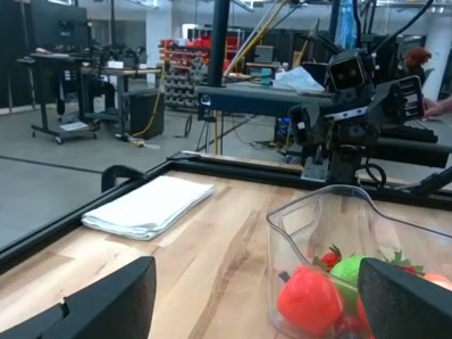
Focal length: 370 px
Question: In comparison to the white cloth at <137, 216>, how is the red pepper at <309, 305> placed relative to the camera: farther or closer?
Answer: closer

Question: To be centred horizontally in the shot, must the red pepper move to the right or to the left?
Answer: left

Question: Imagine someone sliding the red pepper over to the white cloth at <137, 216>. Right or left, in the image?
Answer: left

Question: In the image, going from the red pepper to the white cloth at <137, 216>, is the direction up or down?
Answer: up

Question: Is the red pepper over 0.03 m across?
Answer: Yes.

